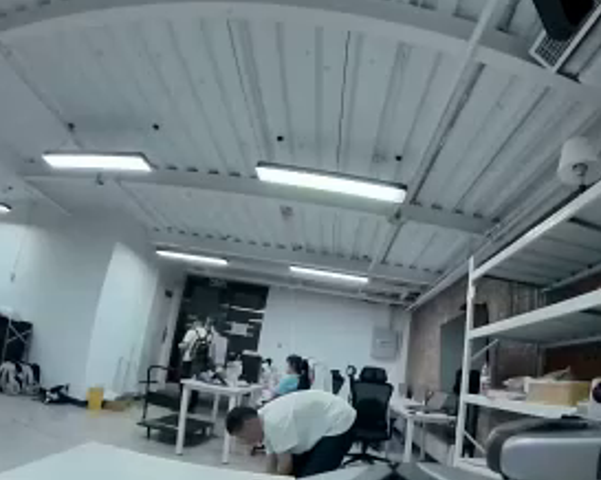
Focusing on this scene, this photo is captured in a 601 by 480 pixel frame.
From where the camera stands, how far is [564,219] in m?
1.17

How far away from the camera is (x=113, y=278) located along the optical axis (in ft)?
15.80

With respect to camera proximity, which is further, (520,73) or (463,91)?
(463,91)

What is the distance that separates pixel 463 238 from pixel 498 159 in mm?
1536

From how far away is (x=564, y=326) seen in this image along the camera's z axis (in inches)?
50.76

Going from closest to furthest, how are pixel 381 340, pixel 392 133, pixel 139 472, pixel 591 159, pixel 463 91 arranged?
pixel 139 472 < pixel 591 159 < pixel 463 91 < pixel 392 133 < pixel 381 340

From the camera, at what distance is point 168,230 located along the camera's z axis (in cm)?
557.5

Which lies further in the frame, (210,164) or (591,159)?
(210,164)

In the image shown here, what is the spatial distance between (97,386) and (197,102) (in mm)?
4066

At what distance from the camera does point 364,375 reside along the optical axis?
12.387ft

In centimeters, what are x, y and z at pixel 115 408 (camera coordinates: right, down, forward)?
(-278.5, 224.2, 437.5)

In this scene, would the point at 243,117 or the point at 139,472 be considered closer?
the point at 139,472

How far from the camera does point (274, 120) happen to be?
275.3 centimetres

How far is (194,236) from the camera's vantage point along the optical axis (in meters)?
5.53

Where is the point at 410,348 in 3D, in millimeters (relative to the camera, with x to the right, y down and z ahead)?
(1794, 1815, 5128)

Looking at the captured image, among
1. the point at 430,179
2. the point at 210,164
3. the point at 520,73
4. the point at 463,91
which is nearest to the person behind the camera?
the point at 520,73

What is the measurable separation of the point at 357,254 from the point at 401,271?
73.6cm

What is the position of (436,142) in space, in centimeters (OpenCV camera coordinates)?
(100.5, -79.1, 242.0)

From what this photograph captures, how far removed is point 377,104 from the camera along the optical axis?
2324 millimetres

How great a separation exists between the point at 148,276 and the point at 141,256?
14.73 inches

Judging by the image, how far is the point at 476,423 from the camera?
7.563 feet

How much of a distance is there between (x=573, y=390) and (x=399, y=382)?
4246 millimetres

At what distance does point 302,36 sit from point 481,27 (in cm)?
103.3
